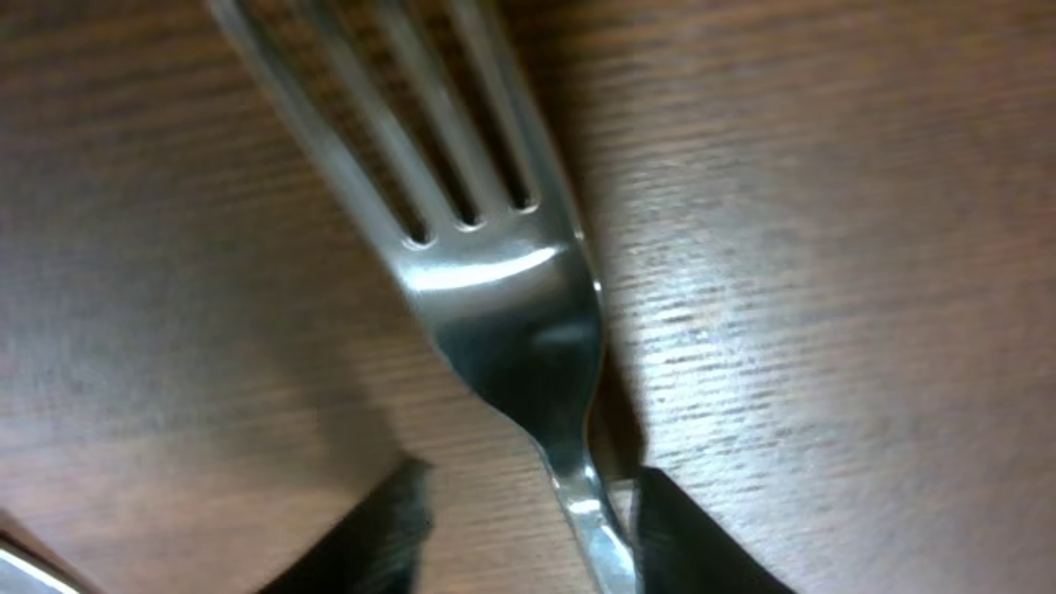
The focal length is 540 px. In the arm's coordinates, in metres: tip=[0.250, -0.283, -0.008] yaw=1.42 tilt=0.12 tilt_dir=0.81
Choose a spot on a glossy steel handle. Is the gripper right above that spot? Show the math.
Glossy steel handle: at (606, 550)
Spot straight below the gripper: (520, 480)
Offset right in the picture ≈ 0.017 m
Offset up in the picture ≈ -0.016 m
Picture right, in the arm's axes = (cos(yaw), sin(yaw)) = (cos(1.42), sin(1.42)) = (0.150, 0.989)
Picture up, in the arm's axes = (-sin(yaw), cos(yaw)) = (-0.989, 0.150)
Move = offset right · picture right + offset up · picture up = 0.017 · (0.150, 0.989) + (-0.016) · (-0.989, 0.150) = (0.018, 0.014) m
Goal = tip + move = (0.250, -0.283) + (0.018, 0.014) = (0.268, -0.269) m
Distance to move = √(0.018² + 0.014²) = 0.023 m
Lined up (within 0.02 m)? 0.023 ≥ 0.02, so no
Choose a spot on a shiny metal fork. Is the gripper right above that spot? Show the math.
Shiny metal fork: at (497, 279)
Spot straight below the gripper: (520, 480)
Offset right in the picture ≈ -0.003 m
Offset up in the picture ≈ 0.043 m
Picture right, in the arm's axes = (cos(yaw), sin(yaw)) = (cos(1.42), sin(1.42)) = (0.150, 0.989)
Picture up, in the arm's axes = (-sin(yaw), cos(yaw)) = (-0.989, 0.150)
Move = offset right · picture right + offset up · picture up = -0.003 · (0.150, 0.989) + 0.043 · (-0.989, 0.150) = (-0.043, 0.003) m
Goal = tip + move = (0.250, -0.283) + (-0.043, 0.003) = (0.207, -0.280) m
Distance to move = √((-0.043)² + 0.003²) = 0.043 m
Lined up (within 0.02 m)? 0.043 ≥ 0.02, so no
